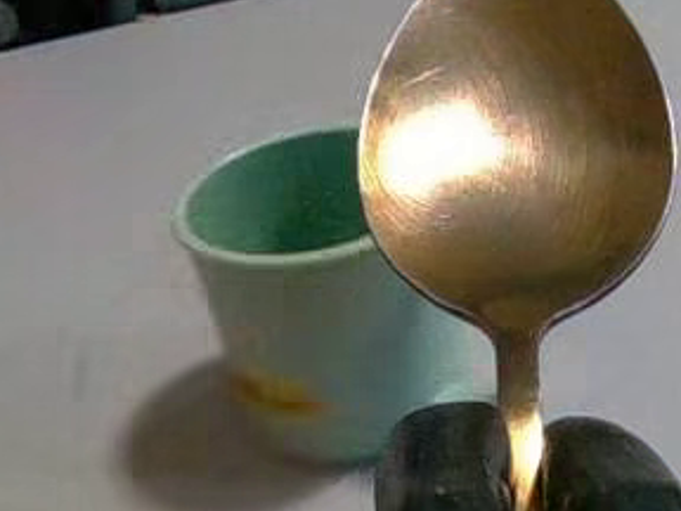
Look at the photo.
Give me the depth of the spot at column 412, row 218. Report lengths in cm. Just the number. 12.6
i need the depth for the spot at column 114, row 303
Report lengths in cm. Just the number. 38.6
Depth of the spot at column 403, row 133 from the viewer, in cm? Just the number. 13.1
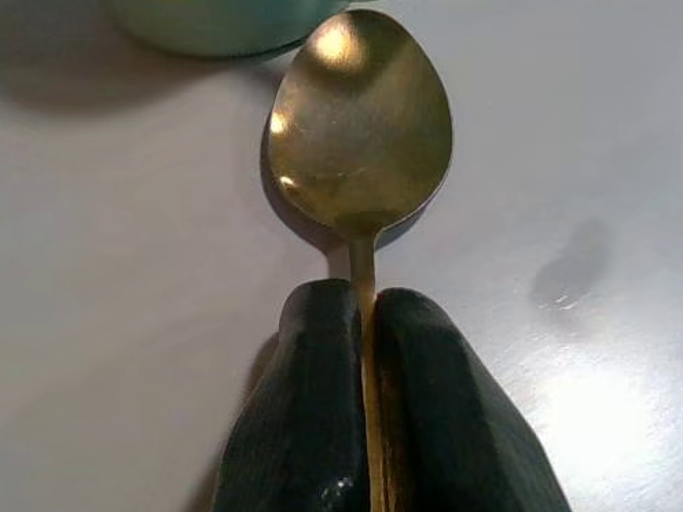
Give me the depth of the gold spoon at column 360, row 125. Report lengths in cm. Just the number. 12.7
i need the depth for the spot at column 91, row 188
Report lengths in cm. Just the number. 13.0
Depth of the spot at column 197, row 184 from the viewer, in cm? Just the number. 13.0
